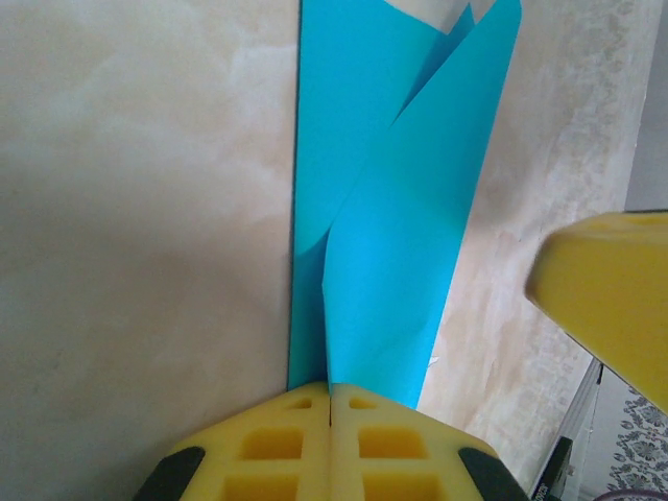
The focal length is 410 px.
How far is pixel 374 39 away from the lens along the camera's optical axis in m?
0.085

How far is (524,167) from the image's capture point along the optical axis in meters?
0.175

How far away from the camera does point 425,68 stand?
0.328 feet

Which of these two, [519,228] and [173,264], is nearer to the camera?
[173,264]

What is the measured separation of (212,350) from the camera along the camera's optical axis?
7.1 centimetres

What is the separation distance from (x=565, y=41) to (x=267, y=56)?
0.178m

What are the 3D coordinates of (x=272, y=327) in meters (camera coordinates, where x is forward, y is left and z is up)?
(0.081, 0.011, -0.014)

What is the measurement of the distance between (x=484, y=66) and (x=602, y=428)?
68.0 cm

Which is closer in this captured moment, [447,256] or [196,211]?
[196,211]

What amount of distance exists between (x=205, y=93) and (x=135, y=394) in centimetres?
4.7

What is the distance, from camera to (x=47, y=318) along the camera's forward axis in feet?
0.168

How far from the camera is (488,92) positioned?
0.367ft

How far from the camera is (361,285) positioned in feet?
0.315

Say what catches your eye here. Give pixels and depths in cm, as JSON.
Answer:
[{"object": "paper", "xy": [397, 231], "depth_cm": 10.2}]

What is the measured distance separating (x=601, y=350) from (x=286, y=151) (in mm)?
69

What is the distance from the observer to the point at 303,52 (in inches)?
2.87

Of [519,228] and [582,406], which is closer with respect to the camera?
[519,228]

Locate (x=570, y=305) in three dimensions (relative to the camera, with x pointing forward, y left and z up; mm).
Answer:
(79, -47, -10)
